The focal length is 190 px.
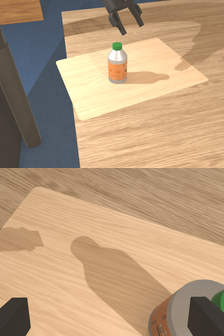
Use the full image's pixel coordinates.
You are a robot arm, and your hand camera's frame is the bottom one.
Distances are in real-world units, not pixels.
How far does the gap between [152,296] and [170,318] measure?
0.096 m

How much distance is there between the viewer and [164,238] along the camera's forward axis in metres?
0.282

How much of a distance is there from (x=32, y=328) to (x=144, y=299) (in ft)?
0.459

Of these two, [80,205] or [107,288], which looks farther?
[80,205]

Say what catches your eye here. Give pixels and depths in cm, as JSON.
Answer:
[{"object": "bottle", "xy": [176, 311], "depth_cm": 14.4}]

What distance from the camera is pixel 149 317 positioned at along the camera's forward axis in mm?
233

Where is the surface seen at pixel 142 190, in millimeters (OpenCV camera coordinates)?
(52, -105, 324)

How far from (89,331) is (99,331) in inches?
0.47

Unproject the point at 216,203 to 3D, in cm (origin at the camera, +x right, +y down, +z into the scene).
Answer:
(17.3, -8.0, 31.5)

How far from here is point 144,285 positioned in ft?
0.822

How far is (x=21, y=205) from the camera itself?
0.304 m

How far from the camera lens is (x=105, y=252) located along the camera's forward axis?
10.65 inches

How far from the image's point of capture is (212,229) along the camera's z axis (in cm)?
29.2

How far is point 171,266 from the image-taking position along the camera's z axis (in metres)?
0.263

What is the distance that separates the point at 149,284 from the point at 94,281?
7.3cm

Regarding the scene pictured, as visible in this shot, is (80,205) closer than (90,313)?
No

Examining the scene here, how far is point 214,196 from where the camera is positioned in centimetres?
32.1
